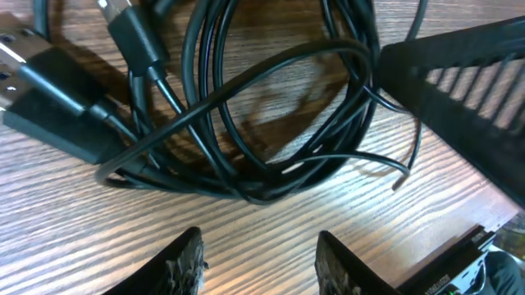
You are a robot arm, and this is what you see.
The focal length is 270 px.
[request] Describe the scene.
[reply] A tangle of black cables lies on a light wooden surface, with a few metal-tipped plugs that look like USB connectors at the left. Dark gripper parts show at the bottom edge, and a black slotted object reaches in from the right. Beyond the surface's edge at the lower right, some dark and greenish things are partly visible.
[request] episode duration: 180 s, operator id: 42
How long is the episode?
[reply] 180 seconds
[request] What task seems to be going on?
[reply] Picking up or sorting cables
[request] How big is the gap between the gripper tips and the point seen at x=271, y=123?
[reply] Approx. 5.8 cm.
